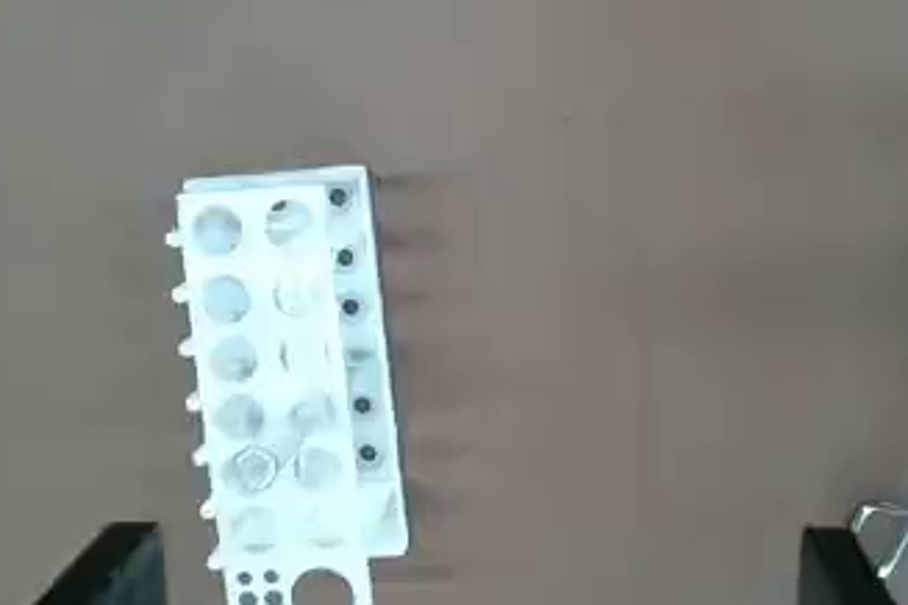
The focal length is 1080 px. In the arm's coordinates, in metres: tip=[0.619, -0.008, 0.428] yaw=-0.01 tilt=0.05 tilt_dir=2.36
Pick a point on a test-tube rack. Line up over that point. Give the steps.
Test-tube rack: at (284, 401)
Spot straight below the gripper: (572, 211)
Error right in the picture: about -0.132 m
Error up in the picture: about -0.078 m
Picture right, in the arm's axes = (cos(yaw), sin(yaw)) = (cos(-0.01), sin(-0.01)) = (1.000, -0.010)
Picture up, in the arm's axes = (-sin(yaw), cos(yaw)) = (0.010, 1.000)
Move = error right * picture right + error up * picture up = -0.132 * (1.000, -0.010) + (-0.078) * (0.010, 1.000) = (-0.133, -0.077) m
Target = tip + move = (0.619, -0.008) + (-0.133, -0.077) = (0.486, -0.085) m
Length of the move = sqrt((-0.133)^2 + (-0.077)^2) = 0.154 m
Lined up before the move (within 0.02 m)? 0.154 >= 0.02, so no
